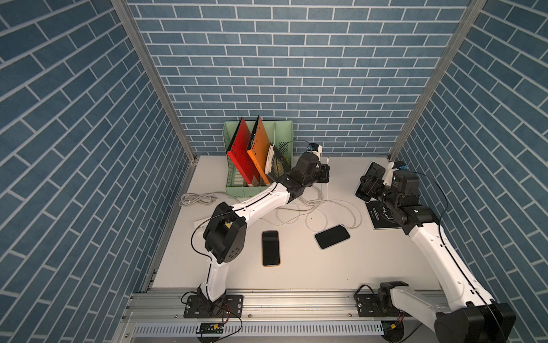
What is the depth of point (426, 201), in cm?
99.3
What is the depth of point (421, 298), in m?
0.556
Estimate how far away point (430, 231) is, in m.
0.501
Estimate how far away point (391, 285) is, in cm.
65.9
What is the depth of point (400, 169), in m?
0.679
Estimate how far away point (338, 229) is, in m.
0.939
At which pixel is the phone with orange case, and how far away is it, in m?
(270, 239), 0.903 m
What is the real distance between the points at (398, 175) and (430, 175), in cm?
51.2
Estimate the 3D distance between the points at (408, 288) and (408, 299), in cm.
6.7
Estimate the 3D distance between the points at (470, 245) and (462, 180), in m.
0.233
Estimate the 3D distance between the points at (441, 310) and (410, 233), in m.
0.177
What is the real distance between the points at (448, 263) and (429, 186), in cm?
62.0
